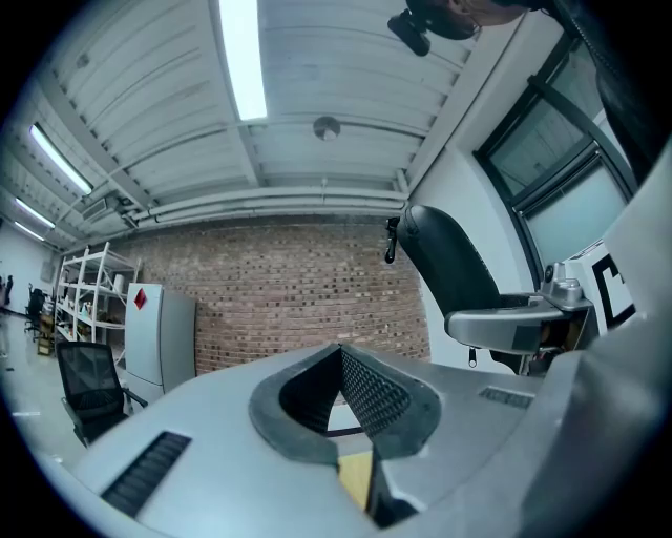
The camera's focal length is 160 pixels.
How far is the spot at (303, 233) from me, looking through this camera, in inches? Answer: 71.1
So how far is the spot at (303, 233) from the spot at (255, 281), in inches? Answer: 29.8
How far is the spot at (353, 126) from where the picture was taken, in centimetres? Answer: 117.8
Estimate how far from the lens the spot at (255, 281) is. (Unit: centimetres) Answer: 156.4
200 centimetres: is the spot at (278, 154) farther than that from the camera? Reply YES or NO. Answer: NO
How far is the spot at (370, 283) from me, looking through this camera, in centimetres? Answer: 172.4
